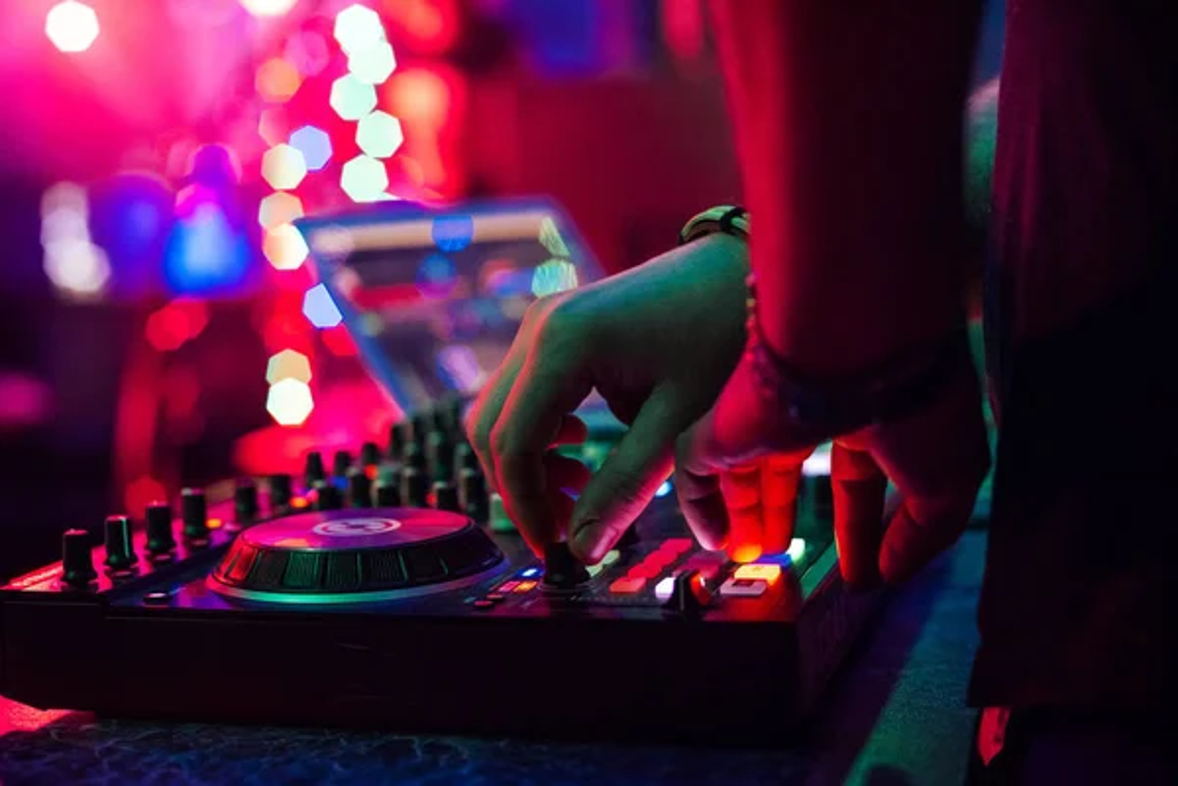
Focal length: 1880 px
### Say the depth of the turntable platter seen at x=354, y=557.
About 37.3 inches.

### Distance from the turntable platter seen at x=354, y=557 to the surface at x=674, y=667?
About 7.3 inches.

### What's the length of the vector from the surface at x=1012, y=631 to the surface at x=860, y=474?
About 4.1 inches.

### Guess how far the surface at x=860, y=474 is from the lens.
About 33.8 inches.

### Please tell me the depth of the surface at x=1012, y=631 as seen from the camera.
About 31.5 inches.

